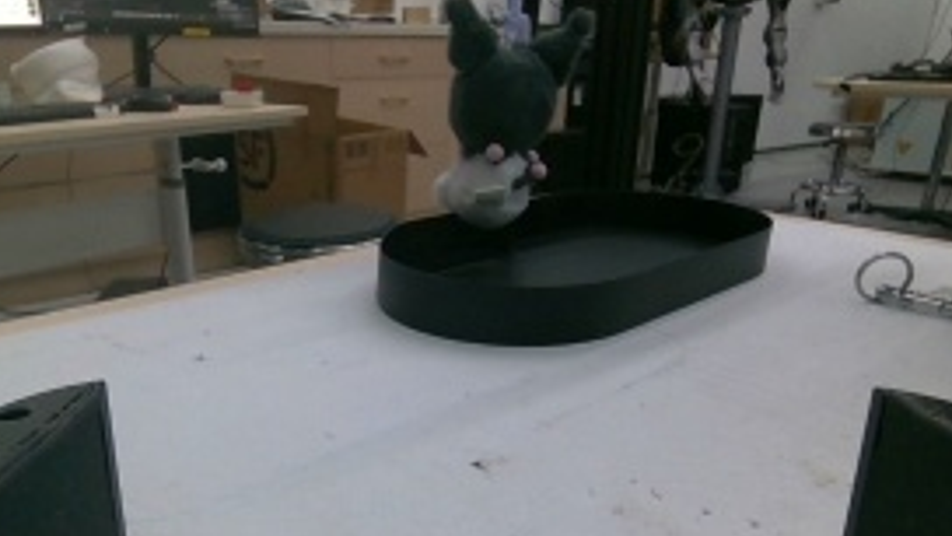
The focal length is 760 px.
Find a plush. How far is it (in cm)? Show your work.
Location: (512, 75)
Edge pixels: (488, 227), (514, 47)
Size in pixels = √((514 - 488)² + (227 - 47)²) = 182 px
Actual size ≈ 10.6 cm
Depth = focal length × actual size / size in pixels = 760 × 10.6 / 182 = 44.3 cm
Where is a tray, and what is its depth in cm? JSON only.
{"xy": [600, 260], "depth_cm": 51.1}
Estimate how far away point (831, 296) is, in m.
0.443
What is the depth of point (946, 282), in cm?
47.0
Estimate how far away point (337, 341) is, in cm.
37.3
